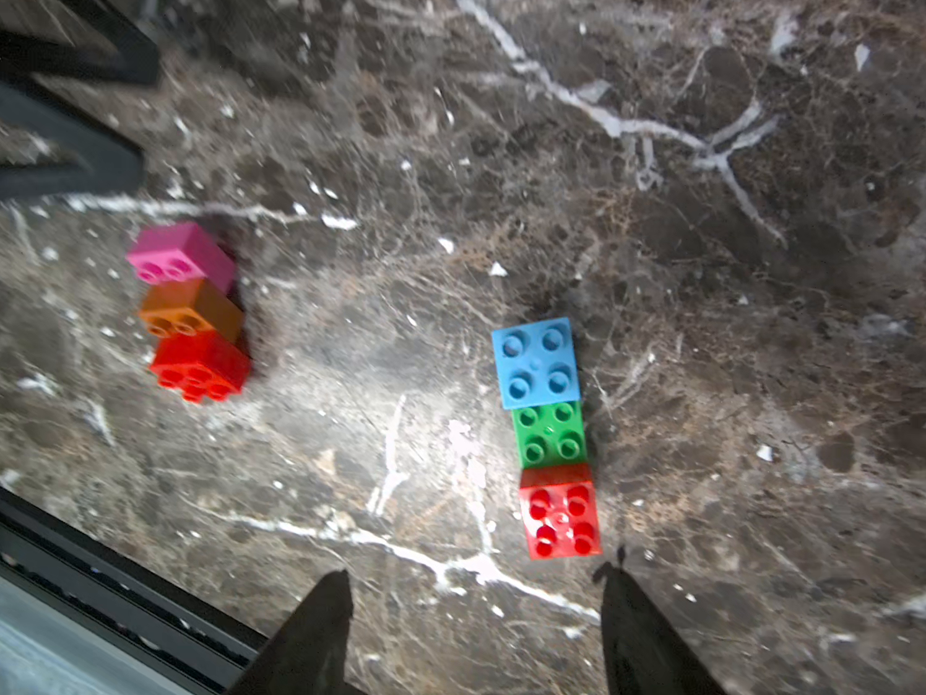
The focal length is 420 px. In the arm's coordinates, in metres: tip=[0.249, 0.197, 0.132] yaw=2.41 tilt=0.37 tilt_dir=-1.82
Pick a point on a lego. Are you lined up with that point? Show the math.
Lego: pixel (549, 435)
Spot straight below the gripper: (510, 435)
Error right in the image ~ 0.019 m
Error up in the image ~ 0.002 m
Image right, in the arm's axes = (cos(yaw), sin(yaw)) = (cos(2.41), sin(2.41)) = (-0.744, 0.668)
Image up, in the arm's axes = (-sin(yaw), cos(yaw)) = (-0.668, -0.744)
Move = error right * image right + error up * image up = 0.019 * (-0.744, 0.668) + 0.002 * (-0.668, -0.744) = (-0.015, 0.011) m
New position = tip + move = (0.249, 0.197) + (-0.015, 0.011) = (0.234, 0.208) m
Distance to move = sqrt((-0.015)**2 + 0.011**2) = 0.019 m
Lined up (within 0.02 m)? 0.019 < 0.02, so yes
